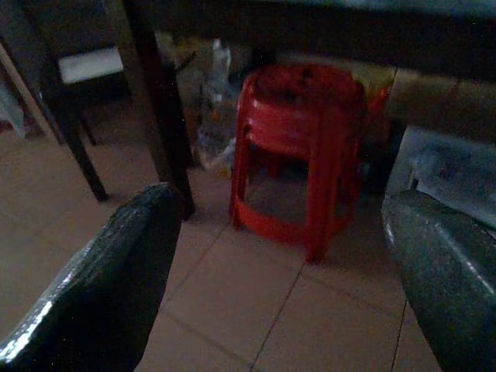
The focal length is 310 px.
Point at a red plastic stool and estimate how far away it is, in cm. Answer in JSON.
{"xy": [302, 111], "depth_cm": 64.8}
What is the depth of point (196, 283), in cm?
87.2
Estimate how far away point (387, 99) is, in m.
0.902
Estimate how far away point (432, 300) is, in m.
0.075
